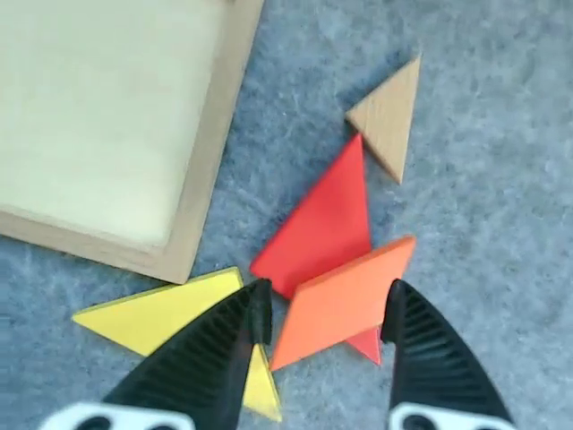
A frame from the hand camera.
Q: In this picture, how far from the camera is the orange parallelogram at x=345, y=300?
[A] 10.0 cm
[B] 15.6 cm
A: [B]
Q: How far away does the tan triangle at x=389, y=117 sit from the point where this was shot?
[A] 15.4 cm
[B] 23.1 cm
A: [A]
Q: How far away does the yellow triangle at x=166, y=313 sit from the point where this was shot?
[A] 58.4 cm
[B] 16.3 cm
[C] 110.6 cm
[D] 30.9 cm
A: [B]
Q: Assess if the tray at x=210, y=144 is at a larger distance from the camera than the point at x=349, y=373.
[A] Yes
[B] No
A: [B]
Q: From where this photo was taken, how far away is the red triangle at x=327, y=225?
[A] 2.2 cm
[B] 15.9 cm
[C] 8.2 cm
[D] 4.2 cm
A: [B]
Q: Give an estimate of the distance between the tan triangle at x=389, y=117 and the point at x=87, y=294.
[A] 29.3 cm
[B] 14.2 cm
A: [B]
